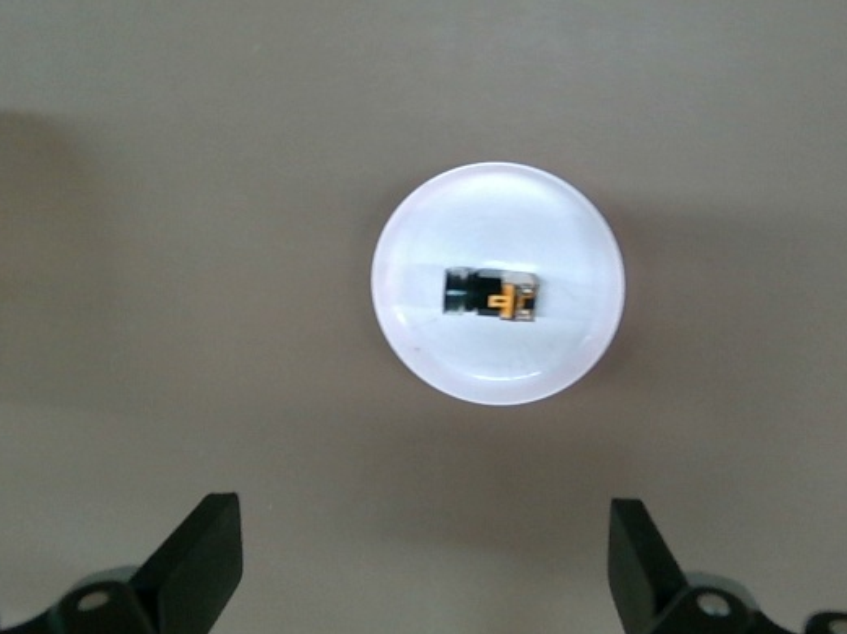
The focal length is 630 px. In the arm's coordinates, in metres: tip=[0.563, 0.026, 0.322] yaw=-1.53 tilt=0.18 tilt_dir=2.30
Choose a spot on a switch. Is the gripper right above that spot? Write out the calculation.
Switch: pixel (491, 291)
Going straight down, the gripper lands at: (513, 268)
Gap right in the image: about -0.013 m
Gap up in the image: about -0.010 m
Image right, in the arm's axes = (cos(yaw), sin(yaw)) = (cos(-1.53), sin(-1.53)) = (0.041, -0.999)
Image up, in the arm's axes = (-sin(yaw), cos(yaw)) = (0.999, 0.041)
Move = gap right * image right + gap up * image up = -0.013 * (0.041, -0.999) + (-0.010) * (0.999, 0.041) = (-0.011, 0.013) m
Goal = tip + move = (0.563, 0.026) + (-0.011, 0.013) = (0.552, 0.039) m
Length of the move = sqrt((-0.011)^2 + 0.013^2) = 0.017 m
Lined up (within 0.02 m)? 0.017 < 0.02, so yes
